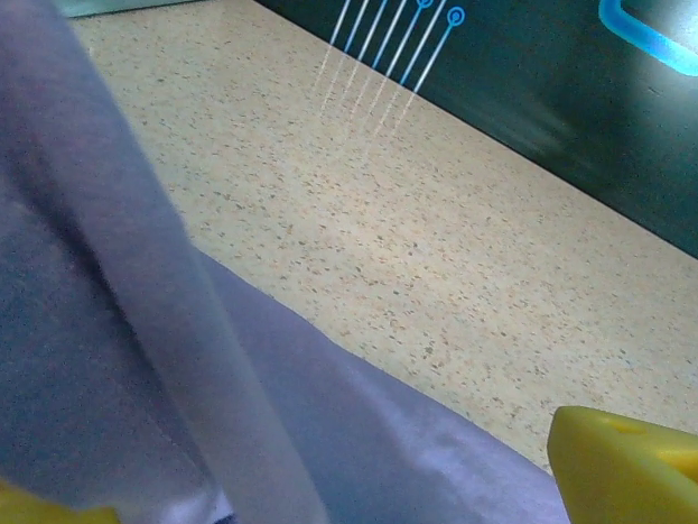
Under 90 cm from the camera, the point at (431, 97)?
yes
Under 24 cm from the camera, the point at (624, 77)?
no
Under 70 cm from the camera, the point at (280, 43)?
yes
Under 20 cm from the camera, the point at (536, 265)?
no
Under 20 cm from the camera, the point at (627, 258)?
no
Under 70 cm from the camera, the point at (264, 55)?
yes
